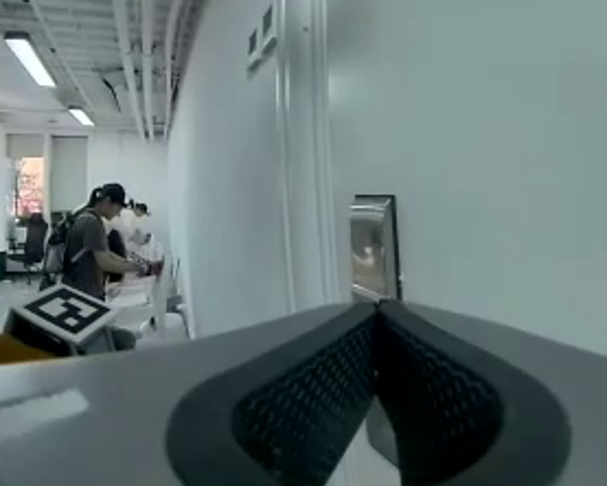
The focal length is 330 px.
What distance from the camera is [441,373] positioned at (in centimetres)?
8.2

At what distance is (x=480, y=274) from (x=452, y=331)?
16.6 centimetres

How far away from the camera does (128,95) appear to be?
352.5cm

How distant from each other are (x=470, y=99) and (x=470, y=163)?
49mm

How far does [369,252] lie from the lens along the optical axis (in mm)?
352

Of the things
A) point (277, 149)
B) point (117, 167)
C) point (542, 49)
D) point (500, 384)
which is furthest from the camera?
point (117, 167)

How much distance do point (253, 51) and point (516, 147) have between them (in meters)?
0.665

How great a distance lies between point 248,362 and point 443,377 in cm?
4.9

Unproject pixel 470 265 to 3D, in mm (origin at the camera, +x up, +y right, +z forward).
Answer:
(-23, 126, 238)

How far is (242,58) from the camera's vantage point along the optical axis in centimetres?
78.6

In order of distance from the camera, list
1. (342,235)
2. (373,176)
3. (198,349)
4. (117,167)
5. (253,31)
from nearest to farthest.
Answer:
(198,349) → (373,176) → (342,235) → (253,31) → (117,167)

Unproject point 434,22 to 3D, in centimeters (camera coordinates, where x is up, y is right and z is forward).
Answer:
(18.2, 10.5, 21.9)

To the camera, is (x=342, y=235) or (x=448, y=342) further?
(x=342, y=235)

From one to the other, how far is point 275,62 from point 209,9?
44.48 inches

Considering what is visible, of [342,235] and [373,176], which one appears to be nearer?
[373,176]

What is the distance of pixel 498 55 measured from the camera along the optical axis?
17.4cm

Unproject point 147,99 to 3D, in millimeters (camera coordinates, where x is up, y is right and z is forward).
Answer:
(1365, -1653, 3148)

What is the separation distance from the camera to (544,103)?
0.154 m

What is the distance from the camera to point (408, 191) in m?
0.291

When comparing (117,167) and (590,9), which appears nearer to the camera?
(590,9)

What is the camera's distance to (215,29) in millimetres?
1142

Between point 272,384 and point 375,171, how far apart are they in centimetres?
28.6

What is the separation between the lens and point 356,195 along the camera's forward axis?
1.216 ft
